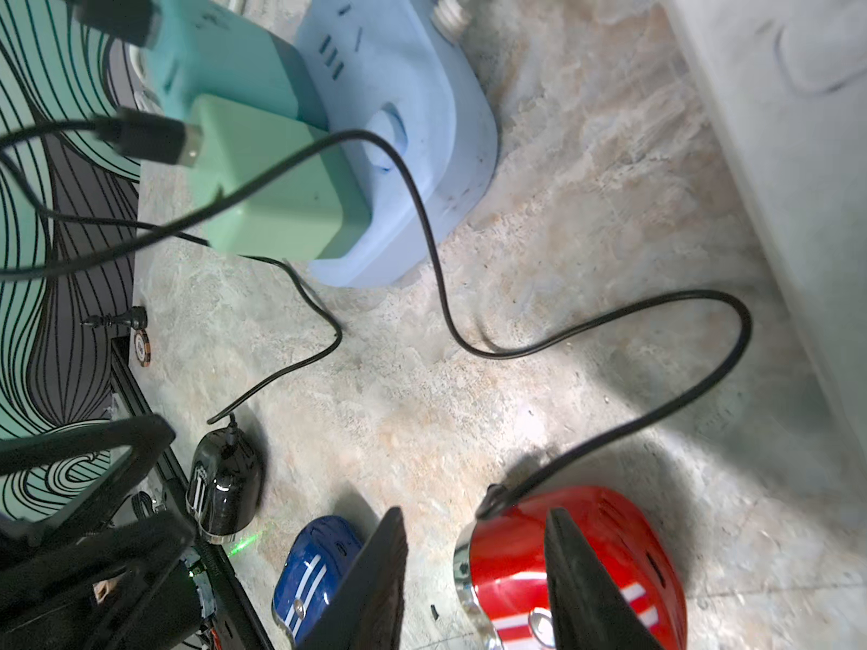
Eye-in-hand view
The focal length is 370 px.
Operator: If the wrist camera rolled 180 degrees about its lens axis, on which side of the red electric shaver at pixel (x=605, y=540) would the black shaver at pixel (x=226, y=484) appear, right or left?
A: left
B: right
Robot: B
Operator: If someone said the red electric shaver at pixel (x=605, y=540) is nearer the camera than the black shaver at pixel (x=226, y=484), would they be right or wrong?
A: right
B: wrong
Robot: A
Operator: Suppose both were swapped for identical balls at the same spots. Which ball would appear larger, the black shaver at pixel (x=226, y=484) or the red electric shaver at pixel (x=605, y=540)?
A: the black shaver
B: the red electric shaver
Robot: B
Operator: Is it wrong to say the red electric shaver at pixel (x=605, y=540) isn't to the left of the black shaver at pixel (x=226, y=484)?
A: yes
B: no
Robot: B
